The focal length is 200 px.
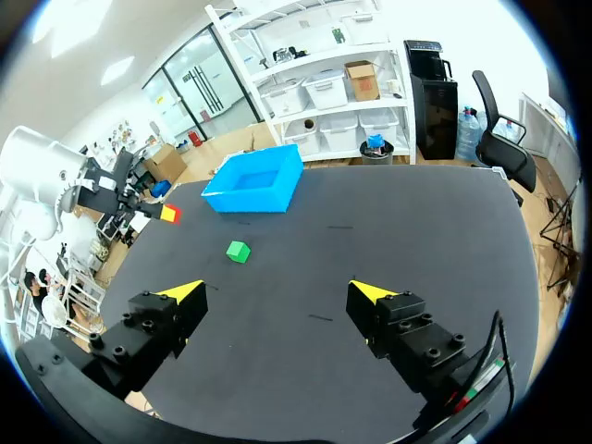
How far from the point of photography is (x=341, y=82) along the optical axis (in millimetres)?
1011

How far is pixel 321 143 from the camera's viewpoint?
1.572 m

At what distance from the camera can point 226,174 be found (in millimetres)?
540

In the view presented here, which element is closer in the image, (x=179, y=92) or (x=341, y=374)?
(x=341, y=374)

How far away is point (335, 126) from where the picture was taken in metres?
1.406

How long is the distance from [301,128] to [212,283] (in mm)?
1542

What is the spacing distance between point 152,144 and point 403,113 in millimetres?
4568

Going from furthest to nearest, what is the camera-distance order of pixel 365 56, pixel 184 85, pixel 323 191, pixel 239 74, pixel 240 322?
pixel 184 85 > pixel 239 74 > pixel 365 56 > pixel 323 191 > pixel 240 322

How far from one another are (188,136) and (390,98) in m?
4.222

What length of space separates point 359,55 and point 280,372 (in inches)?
73.62

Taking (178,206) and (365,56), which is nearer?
(178,206)

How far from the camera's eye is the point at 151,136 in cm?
357.4

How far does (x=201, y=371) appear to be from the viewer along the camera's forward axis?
9.10 inches

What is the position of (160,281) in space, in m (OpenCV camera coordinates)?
(-0.326, 0.171, 0.415)

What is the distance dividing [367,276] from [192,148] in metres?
4.814

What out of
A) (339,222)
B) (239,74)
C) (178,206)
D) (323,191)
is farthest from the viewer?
(239,74)

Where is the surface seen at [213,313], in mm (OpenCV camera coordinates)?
(-132, 178, 310)

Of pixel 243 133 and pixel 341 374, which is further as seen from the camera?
pixel 243 133

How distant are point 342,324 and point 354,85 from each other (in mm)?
1343

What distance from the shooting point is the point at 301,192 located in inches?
17.33

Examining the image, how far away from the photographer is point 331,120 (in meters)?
1.403

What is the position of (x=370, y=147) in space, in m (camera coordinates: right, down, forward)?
(0.606, -0.489, 1.242)

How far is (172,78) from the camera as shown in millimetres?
2880
